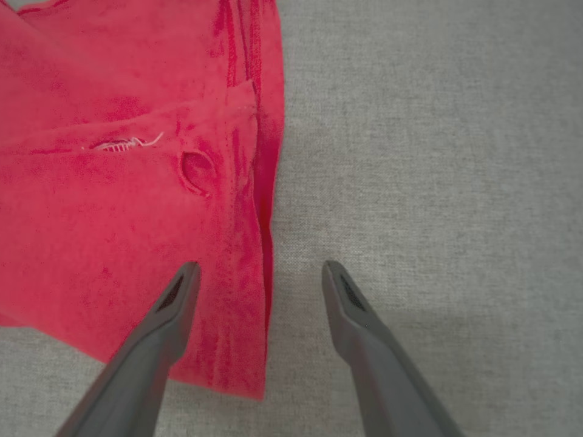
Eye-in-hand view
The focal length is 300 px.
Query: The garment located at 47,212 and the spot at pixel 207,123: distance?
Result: approx 85 mm
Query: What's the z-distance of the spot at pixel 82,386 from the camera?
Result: 114 mm from the camera.
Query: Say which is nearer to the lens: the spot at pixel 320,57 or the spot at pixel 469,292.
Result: I'd say the spot at pixel 469,292.
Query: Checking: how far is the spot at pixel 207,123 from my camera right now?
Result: The camera is 128 mm from the spot at pixel 207,123.
